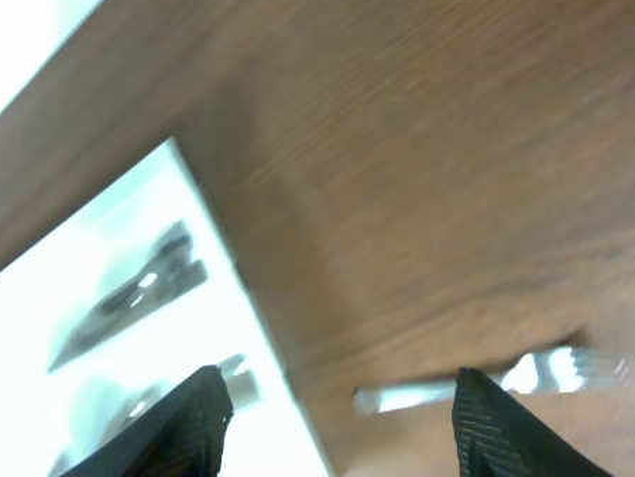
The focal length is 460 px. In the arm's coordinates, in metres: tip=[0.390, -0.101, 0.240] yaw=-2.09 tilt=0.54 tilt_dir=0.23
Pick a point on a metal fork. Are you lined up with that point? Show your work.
Metal fork: pixel (558, 370)
Spot straight below the gripper: (472, 257)
Offset right in the image ≈ 0.056 m
Offset up in the image ≈ -0.073 m
Image right, in the arm's axes = (cos(yaw), sin(yaw)) = (cos(-2.09), sin(-2.09)) = (-0.496, -0.868)
Image up, in the arm's axes = (-sin(yaw), cos(yaw)) = (0.868, -0.496)
Move = offset right × image right + offset up × image up = 0.056 × (-0.496, -0.868) + (-0.073) × (0.868, -0.496) = (-0.091, -0.012) m
Goal = tip + move = (0.390, -0.101) + (-0.091, -0.012) = (0.299, -0.113) m
Distance to move = √((-0.091)² + (-0.012)²) = 0.092 m
Lined up (within 0.02 m)? 0.092 ≥ 0.02, so no
